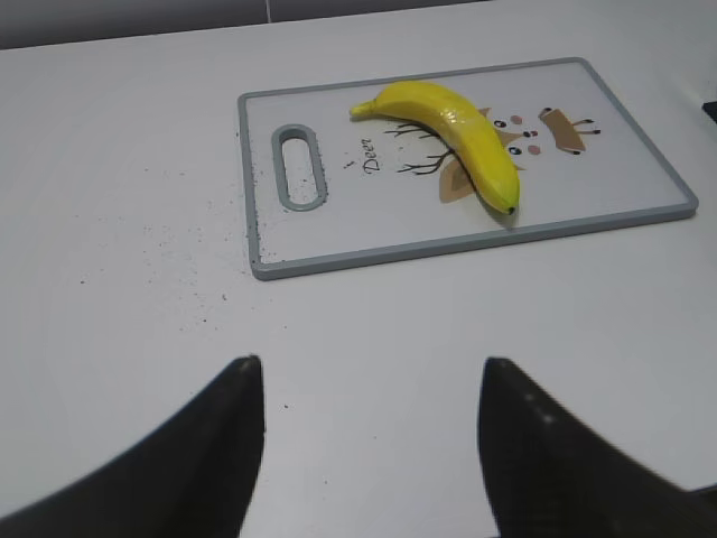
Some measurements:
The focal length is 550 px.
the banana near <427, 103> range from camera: 48.6 cm
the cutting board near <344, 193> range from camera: 46.0 cm
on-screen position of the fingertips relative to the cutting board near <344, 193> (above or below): below
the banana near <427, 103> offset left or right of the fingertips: 5.4 cm right
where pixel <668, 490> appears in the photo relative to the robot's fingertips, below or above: below
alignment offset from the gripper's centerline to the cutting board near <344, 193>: 1.9 cm left, then 4.2 cm down
